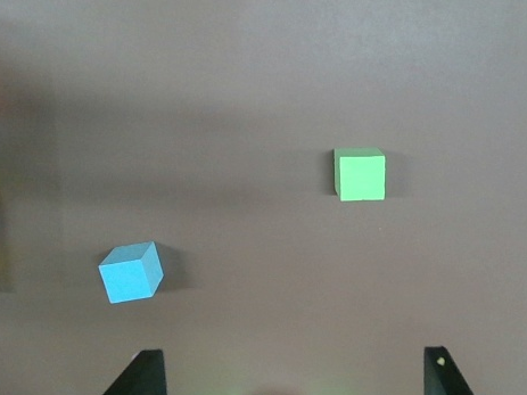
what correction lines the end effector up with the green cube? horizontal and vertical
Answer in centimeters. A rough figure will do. Right 6 centimeters, up 5 centimeters
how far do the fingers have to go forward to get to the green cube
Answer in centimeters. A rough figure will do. 41 centimeters
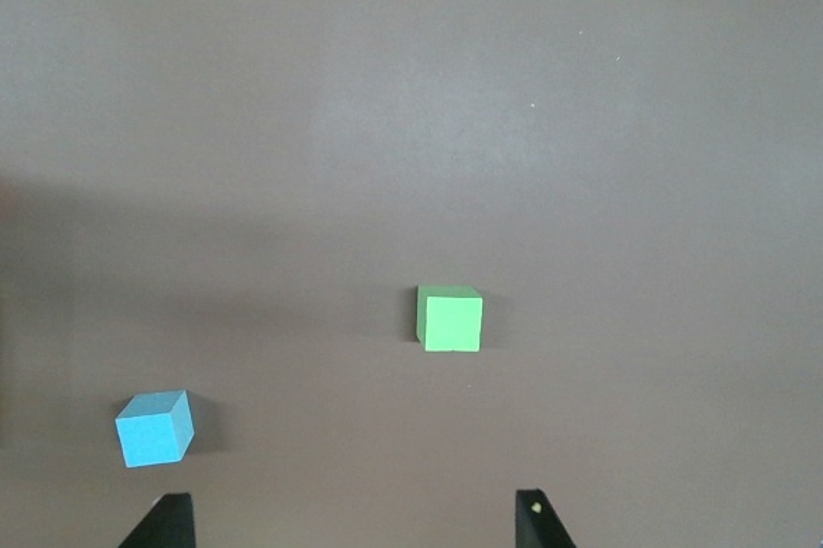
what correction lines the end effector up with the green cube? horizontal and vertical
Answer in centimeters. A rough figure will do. Right 8 centimeters, up 0 centimeters
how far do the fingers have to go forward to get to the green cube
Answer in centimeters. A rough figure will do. 41 centimeters
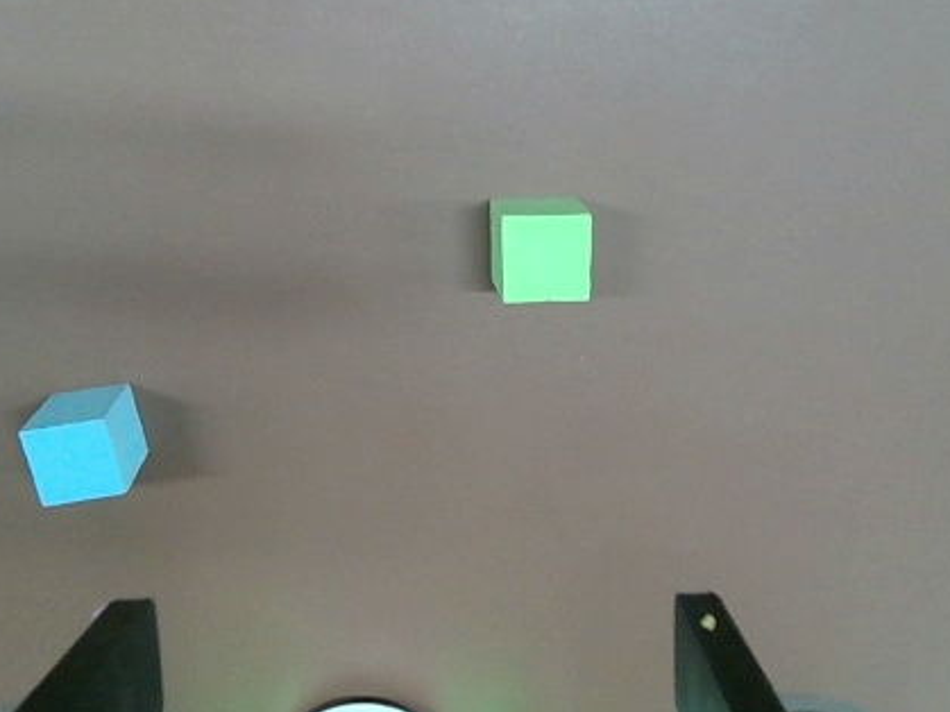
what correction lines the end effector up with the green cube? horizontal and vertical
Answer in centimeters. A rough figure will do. Right 6 centimeters, up 4 centimeters
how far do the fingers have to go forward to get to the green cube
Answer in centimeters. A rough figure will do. 41 centimeters
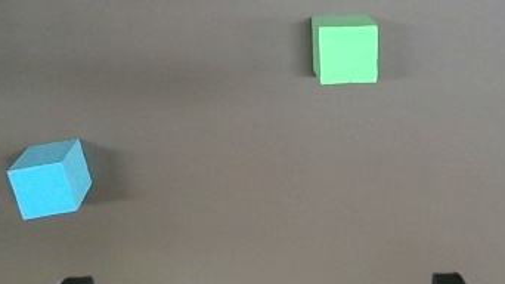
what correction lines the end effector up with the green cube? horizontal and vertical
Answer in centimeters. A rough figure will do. Right 6 centimeters, up 4 centimeters
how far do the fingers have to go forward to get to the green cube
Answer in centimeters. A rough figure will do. 41 centimeters
